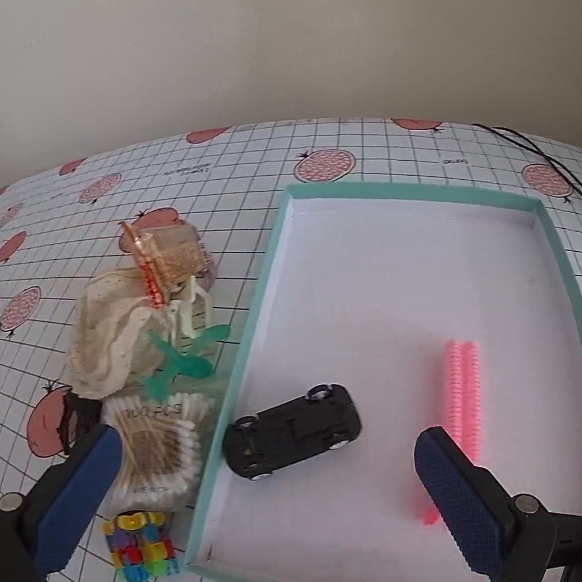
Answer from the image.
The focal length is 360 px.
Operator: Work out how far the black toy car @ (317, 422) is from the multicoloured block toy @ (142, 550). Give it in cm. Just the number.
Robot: 11.9
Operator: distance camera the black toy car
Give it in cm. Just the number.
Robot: 17.3
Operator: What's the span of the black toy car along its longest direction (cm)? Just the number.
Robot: 7.2
